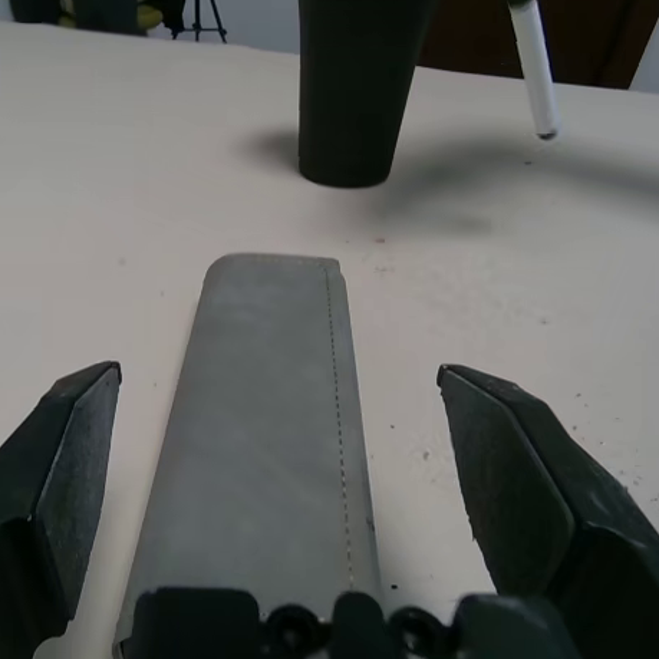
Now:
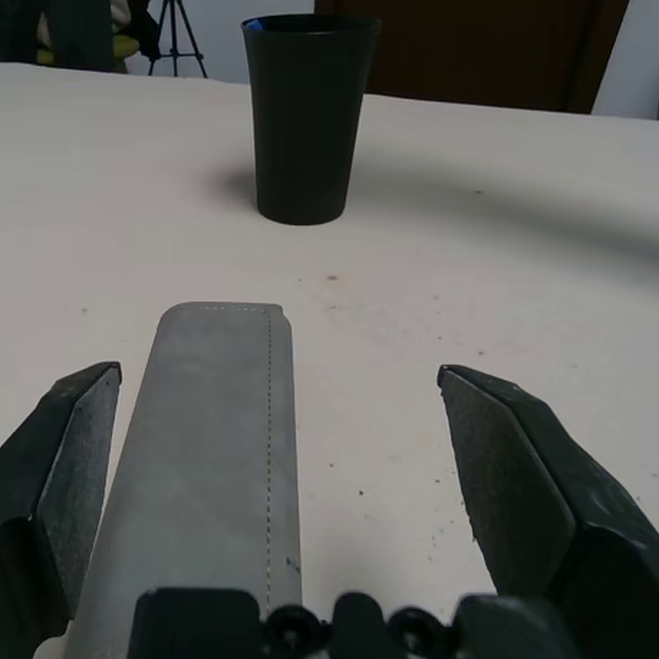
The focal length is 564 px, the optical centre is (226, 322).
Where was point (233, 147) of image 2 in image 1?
[269, 111]
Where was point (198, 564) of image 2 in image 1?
[268, 517]
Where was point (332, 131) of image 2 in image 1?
[385, 87]
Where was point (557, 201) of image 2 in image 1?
[614, 175]
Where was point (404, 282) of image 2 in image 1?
[457, 247]
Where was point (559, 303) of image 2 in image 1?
[623, 275]
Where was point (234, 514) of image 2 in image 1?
[303, 467]
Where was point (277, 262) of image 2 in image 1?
[322, 223]
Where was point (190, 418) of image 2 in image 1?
[248, 368]
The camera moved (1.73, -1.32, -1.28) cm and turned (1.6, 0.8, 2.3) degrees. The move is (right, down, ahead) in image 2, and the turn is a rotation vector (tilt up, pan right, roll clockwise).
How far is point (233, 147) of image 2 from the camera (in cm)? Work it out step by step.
In image 1: (269, 111)
Lens distortion: small
With the camera's turn undone = (269, 111) rotated by (-1.6, -0.8, -2.3) degrees = (253, 128)
Disparity in x = 253 − 233 = 20 px
Pixels from centre = 253 − 226 = 27 px
Depth = (focal length × move right − pixels from centre × move ahead) / disparity = (564 × 1.73 − 27 × (-1.28)) / 20 = (975.72 − (-34.56)) / 20 = 1010.28 / 20 = 50.5 cm
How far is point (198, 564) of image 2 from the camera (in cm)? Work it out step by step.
In image 1: (268, 517)
Lens distortion: small
With the camera's turn undone = (268, 517) rotated by (-1.6, -0.8, -2.3) degrees = (269, 533)
Disparity in x = 269 − 198 = 71 px
Pixels from centre = 269 − 226 = 43 px
Depth = (focal length × move right − pixels from centre × move ahead) / disparity = (564 × 1.73 − 43 × (-1.28)) / 71 = (975.72 − (-55.04)) / 71 = 1030.76 / 71 = 14.5 cm
